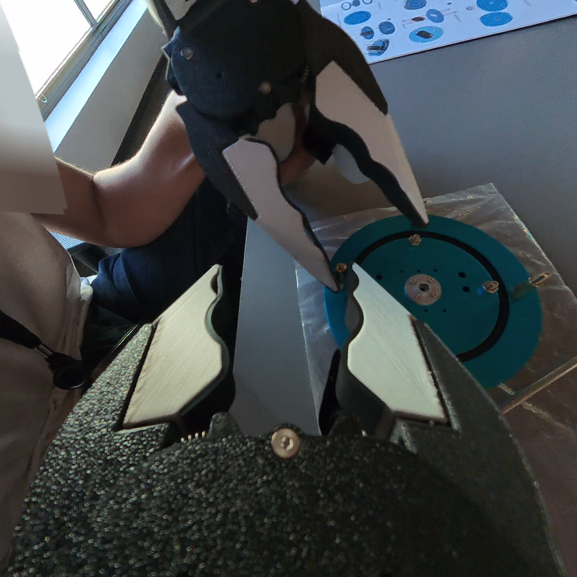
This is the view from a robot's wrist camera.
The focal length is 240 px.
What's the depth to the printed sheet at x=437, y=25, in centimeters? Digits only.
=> 32.0
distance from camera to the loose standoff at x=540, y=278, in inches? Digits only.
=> 5.6
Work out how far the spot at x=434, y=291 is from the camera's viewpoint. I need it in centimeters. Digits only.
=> 14.7
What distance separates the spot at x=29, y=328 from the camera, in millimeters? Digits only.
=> 260
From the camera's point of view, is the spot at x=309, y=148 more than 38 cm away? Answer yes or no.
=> No.
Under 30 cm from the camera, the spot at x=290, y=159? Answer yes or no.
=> Yes.
